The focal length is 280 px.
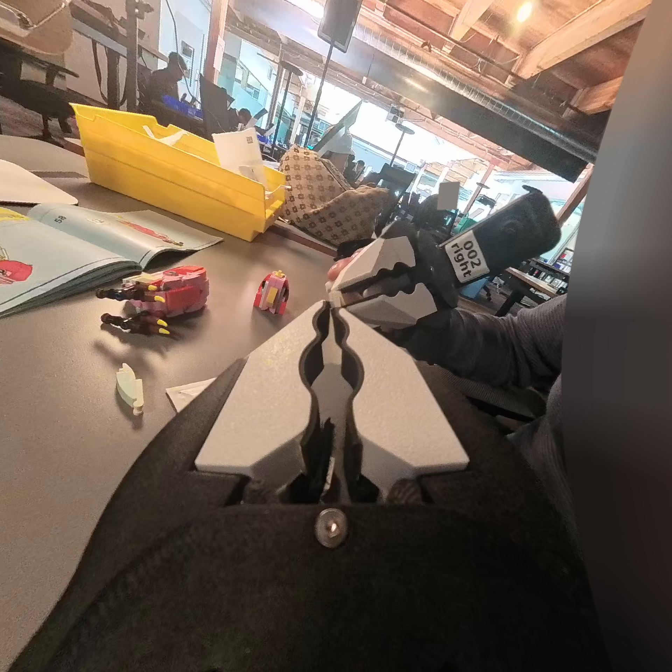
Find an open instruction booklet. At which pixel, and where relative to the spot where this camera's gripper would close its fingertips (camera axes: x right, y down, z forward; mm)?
(72, 247), offset (-238, -65, 102)

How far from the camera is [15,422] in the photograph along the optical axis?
0.140 metres

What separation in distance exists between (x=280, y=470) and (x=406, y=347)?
0.962 feet

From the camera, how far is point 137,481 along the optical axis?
6.1 cm

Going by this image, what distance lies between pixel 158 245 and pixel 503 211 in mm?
349

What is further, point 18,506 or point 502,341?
point 502,341

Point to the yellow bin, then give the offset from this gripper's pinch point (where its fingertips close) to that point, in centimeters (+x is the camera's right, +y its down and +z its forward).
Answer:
[174, 171], offset (-25.3, -24.2, 28.9)

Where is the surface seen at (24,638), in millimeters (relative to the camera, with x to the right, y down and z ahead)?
(-100, 97, 91)

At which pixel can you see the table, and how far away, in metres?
(65, 418), 0.150 metres

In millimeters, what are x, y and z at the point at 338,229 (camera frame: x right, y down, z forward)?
(7, -258, 682)

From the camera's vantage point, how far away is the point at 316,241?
2.142 feet

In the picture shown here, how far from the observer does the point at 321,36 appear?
7.131 ft

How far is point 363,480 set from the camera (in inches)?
7.38

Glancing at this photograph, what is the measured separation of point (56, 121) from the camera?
7.962 ft

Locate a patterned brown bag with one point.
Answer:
(319, 196)

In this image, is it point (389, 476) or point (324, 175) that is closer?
point (389, 476)

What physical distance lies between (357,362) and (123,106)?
3.663m

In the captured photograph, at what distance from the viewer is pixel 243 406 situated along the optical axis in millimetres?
79

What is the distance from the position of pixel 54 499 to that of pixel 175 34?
738.4cm

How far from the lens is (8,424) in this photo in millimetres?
138

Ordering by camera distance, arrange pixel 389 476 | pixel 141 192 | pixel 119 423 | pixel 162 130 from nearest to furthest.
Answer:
pixel 389 476
pixel 119 423
pixel 141 192
pixel 162 130
